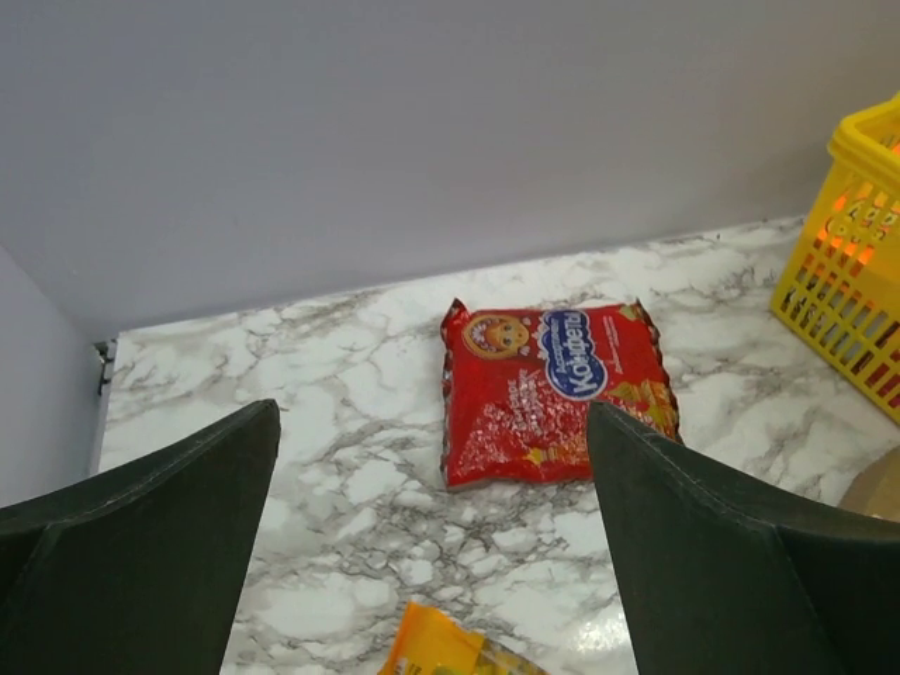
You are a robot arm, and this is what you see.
### You're trying to reach the red snack bag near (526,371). Move left or right? Answer in a sentence.
I'm going with right.

### What's the distance from my viewpoint to the red snack bag? Tell me briefly.
Depth: 55.1 cm.

